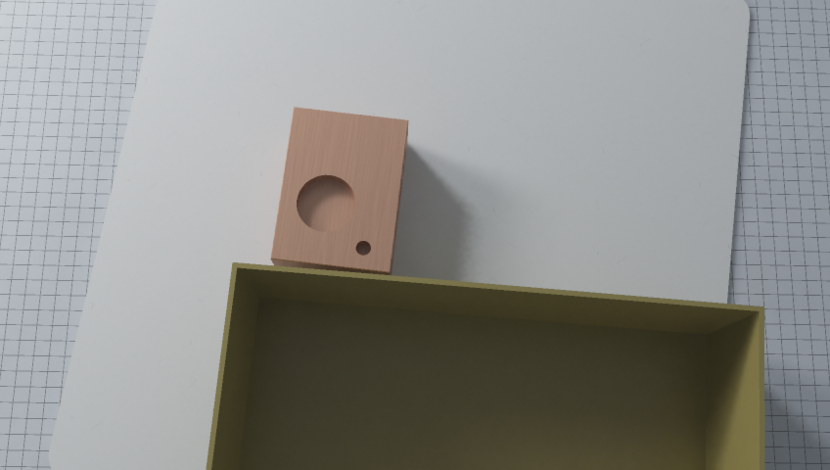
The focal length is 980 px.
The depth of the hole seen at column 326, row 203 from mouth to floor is 1cm.
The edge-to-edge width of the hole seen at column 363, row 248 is 1cm.
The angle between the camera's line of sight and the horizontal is 76 degrees.
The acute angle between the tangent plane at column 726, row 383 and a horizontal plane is 90 degrees.
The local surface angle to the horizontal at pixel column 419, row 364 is 0 degrees.
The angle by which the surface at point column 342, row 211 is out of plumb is 90 degrees.
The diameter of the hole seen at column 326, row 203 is 4cm.
